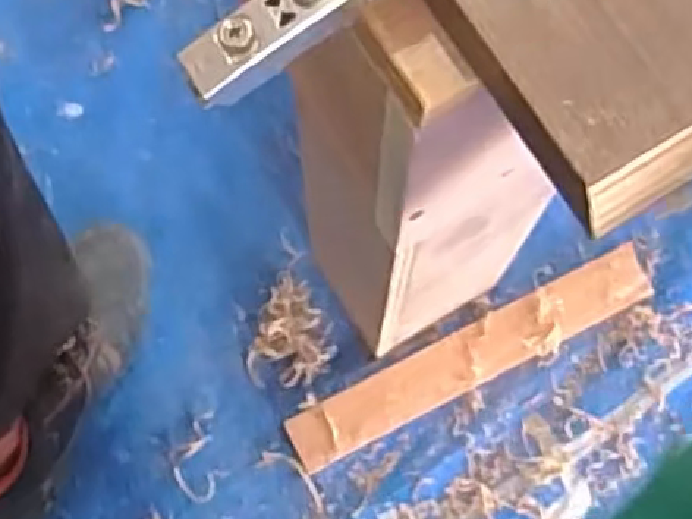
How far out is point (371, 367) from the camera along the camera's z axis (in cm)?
89.2

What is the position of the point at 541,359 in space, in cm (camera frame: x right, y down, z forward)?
(18.5, 9.5, 90.0)

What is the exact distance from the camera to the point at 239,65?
10.72 inches

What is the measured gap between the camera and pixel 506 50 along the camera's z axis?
0.278 meters

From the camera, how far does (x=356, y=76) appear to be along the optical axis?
36.06 inches

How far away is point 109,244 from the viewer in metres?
0.869

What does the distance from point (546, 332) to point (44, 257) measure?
44.3 centimetres

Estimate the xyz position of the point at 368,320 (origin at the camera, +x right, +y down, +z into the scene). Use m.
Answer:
(0.021, 0.057, 0.900)

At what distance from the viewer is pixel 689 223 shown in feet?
3.032

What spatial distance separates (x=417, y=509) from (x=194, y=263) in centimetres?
30.3

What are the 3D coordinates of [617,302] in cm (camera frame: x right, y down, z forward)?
(25.6, 4.1, 89.3)

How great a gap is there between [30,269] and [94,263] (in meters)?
0.174

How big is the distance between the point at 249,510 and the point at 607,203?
0.658m

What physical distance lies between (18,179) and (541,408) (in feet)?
1.643

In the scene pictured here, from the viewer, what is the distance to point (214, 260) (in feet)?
2.960

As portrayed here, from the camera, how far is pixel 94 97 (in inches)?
37.99

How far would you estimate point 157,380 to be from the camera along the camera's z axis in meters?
0.888

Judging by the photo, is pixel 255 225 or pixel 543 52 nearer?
pixel 543 52

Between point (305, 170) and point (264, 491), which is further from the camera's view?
point (305, 170)

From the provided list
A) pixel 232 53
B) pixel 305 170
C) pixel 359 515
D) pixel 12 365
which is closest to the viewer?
pixel 232 53

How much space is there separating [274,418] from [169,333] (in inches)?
4.93

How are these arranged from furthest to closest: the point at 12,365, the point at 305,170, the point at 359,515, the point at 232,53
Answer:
1. the point at 305,170
2. the point at 359,515
3. the point at 12,365
4. the point at 232,53
